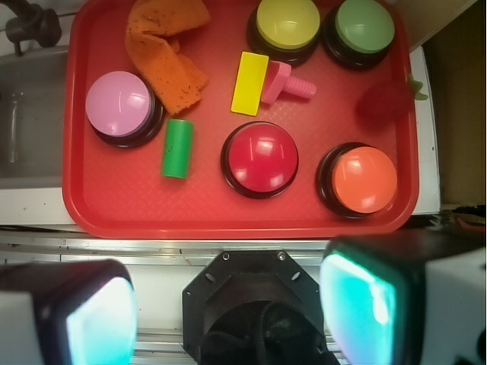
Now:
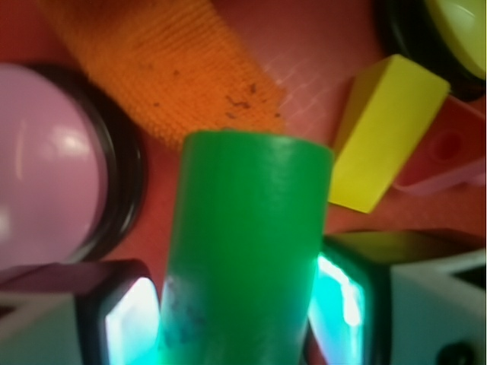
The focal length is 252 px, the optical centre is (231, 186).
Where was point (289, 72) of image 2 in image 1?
[214, 65]
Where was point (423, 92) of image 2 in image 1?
[258, 61]
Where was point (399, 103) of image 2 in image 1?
[250, 67]
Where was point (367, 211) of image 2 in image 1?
[255, 114]
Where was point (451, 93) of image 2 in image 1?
[282, 61]
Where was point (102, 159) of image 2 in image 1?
[149, 93]
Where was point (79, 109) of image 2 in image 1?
[142, 79]
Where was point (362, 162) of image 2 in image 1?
[243, 92]
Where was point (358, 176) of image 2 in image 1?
[244, 98]
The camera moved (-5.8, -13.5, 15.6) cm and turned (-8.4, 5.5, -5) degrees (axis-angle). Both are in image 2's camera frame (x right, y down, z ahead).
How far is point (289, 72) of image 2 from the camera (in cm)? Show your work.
Same point in image 1: (214, 65)
Lens distortion: small
Without the rotation = (214, 65) rotated by (8.4, -5.5, 5) degrees = (200, 12)
Shift in x = 200 - 289 = -89 px
Pixels from centre = 200 - 231 = -31 px
Depth = (focal length * move right - pixels from centre * move ahead) / shift = (252 * (-5.8) - (-31) * 15.6) / (-89) = (-1461.6 - (-483.6)) / (-89) = -978 / (-89) = 11.0 cm
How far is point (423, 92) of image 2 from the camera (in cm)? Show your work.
Same point in image 1: (258, 61)
Lens distortion: too large to triangulate
Depth ~ 9.3 cm
